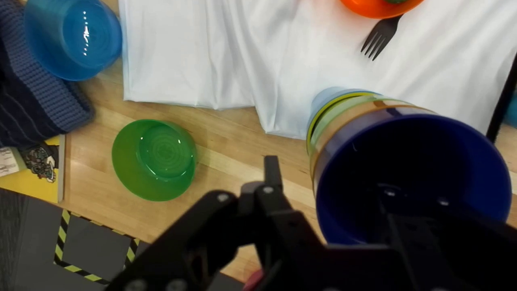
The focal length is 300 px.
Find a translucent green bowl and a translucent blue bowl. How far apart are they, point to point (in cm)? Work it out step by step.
Translucent green bowl: at (158, 159), depth ≈ 45.4 cm
Translucent blue bowl: at (75, 41), depth ≈ 41.8 cm
Gap across the image ≈ 19.8 cm
Depth gap = 45.4 - 41.8 = 3.6 cm
Distance = √(gap across the image² + depth gap²) = √(19.8² + 3.6²) = 20.1 cm
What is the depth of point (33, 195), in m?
0.490
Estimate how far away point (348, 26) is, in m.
0.367
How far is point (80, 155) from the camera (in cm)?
47.1
